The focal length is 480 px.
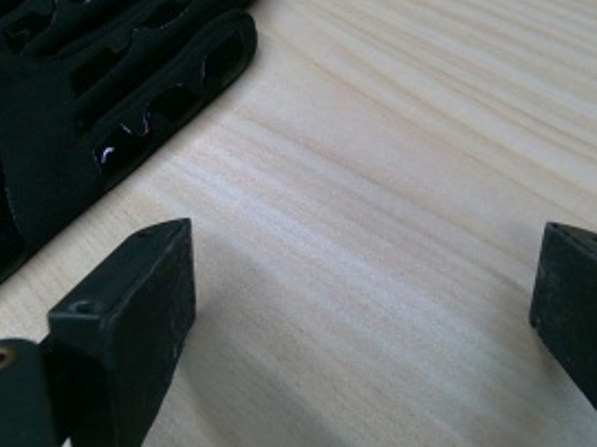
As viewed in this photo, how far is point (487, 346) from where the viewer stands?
0.099m

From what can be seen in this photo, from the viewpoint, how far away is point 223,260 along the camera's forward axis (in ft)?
0.368

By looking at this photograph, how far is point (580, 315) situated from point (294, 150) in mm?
77

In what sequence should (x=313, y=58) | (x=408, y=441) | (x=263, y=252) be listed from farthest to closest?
1. (x=313, y=58)
2. (x=263, y=252)
3. (x=408, y=441)

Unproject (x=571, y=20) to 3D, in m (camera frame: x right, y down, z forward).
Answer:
(0.087, -0.064, 0.146)

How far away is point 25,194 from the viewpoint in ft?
0.408

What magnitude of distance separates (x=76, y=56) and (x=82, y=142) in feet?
0.106

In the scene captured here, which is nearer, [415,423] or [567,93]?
[415,423]

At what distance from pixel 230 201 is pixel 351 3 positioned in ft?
0.272

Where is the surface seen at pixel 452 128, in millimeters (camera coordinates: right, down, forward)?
(42, -26, 128)

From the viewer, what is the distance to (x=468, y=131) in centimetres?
12.7

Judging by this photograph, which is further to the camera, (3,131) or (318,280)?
(3,131)

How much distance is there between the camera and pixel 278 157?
0.414ft

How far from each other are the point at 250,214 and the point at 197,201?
0.046 feet

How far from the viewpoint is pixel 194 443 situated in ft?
0.308

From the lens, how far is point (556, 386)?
3.78 inches

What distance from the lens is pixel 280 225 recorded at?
4.57 inches

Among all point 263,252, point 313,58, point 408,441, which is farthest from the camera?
point 313,58

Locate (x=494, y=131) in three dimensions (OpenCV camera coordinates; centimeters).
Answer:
(5.3, -2.5, 12.7)

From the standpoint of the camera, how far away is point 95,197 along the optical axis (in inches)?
4.99

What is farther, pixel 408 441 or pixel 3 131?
pixel 3 131

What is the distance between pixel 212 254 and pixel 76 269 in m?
0.032

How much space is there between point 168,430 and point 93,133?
0.081 m
